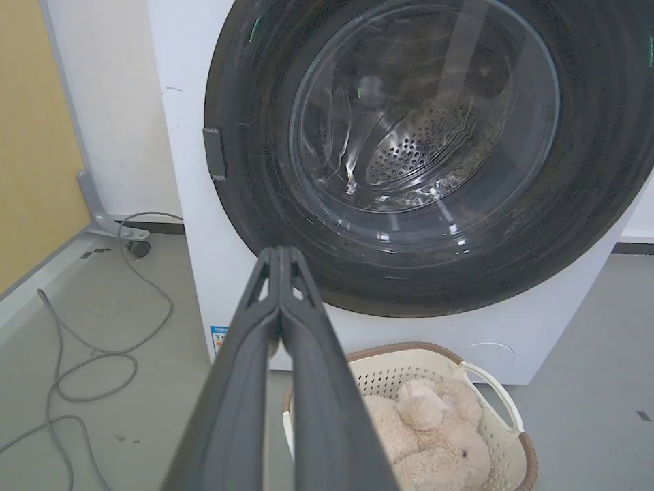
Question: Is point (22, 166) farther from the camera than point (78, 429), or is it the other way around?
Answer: point (22, 166)

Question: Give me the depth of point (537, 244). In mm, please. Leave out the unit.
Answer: 440

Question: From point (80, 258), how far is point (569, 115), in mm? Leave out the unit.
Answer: 1211

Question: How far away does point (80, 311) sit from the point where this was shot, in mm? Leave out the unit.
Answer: 781

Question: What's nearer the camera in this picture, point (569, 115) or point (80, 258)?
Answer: point (569, 115)

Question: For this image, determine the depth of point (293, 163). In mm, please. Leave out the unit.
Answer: 434

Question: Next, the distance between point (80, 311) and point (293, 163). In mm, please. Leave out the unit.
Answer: 732

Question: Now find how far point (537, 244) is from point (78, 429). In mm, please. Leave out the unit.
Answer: 786

